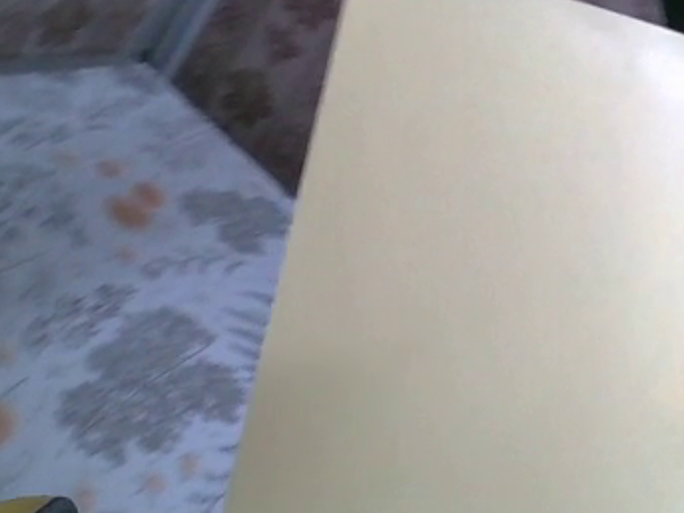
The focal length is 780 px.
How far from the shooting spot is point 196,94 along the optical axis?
0.924 meters

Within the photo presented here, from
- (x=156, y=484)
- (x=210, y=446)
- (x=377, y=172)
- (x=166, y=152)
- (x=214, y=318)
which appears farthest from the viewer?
(x=166, y=152)

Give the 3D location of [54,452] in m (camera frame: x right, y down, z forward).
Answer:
(-0.159, 0.109, 0.447)

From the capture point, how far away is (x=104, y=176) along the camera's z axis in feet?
2.175

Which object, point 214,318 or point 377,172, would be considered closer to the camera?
point 377,172

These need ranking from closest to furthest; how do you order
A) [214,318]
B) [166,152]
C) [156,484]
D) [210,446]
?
[156,484] < [210,446] < [214,318] < [166,152]

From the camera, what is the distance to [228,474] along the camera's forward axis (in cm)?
50.4

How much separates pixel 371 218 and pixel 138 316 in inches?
17.75

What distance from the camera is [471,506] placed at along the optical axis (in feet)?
0.466

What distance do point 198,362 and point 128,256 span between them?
0.104m

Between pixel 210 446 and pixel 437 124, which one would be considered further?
pixel 210 446

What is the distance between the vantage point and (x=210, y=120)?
3.030 feet

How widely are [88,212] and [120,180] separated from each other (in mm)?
64

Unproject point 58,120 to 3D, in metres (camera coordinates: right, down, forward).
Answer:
(-0.241, -0.116, 0.684)

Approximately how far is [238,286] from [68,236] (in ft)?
0.464

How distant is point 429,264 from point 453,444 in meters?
0.033

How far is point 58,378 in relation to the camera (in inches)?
19.11

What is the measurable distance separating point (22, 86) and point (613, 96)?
637 millimetres

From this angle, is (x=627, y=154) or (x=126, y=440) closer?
(x=627, y=154)

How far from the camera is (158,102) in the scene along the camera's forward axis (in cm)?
80.9

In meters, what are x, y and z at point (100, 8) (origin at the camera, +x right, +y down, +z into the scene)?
(-0.243, -0.250, 0.800)

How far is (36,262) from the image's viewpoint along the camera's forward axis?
0.545 metres

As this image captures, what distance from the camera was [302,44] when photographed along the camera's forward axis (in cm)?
85.0
